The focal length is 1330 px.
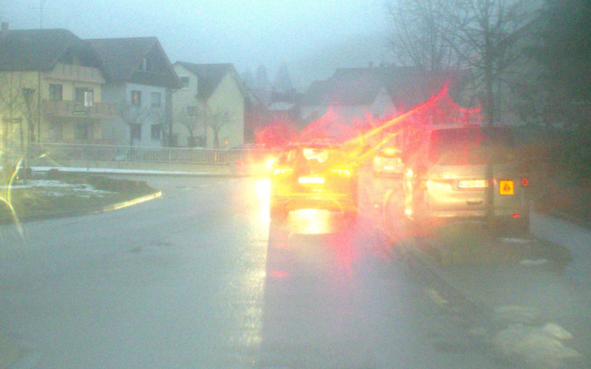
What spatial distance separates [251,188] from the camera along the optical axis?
26609 millimetres

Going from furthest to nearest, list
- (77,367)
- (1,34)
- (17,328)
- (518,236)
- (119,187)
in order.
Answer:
1. (119,187)
2. (1,34)
3. (518,236)
4. (17,328)
5. (77,367)

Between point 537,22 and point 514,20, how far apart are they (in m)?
1.31

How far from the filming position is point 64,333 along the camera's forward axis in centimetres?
1066

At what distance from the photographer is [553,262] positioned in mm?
16739

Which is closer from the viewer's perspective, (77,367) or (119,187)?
(77,367)

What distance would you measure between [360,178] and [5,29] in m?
10.5

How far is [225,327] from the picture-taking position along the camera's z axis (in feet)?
36.3

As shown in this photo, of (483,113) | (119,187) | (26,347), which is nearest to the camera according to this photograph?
(26,347)

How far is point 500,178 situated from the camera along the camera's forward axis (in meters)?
21.1

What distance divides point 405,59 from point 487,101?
11415mm

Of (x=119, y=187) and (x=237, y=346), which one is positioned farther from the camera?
(x=119, y=187)

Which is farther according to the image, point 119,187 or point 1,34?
point 119,187

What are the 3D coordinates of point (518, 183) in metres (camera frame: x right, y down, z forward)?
(3.55, -0.02, 21.20)

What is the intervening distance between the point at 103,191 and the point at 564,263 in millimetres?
21534

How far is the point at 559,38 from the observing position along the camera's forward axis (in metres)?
18.0

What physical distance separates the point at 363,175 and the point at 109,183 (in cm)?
1400

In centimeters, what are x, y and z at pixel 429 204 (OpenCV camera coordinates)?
(215, 32, 2124)

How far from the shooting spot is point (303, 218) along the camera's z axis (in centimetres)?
2656

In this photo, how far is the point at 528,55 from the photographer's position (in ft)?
57.5

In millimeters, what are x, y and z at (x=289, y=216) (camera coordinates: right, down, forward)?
(-128, 649, 26660)

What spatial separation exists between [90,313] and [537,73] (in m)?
8.67

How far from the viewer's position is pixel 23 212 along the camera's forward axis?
27610mm
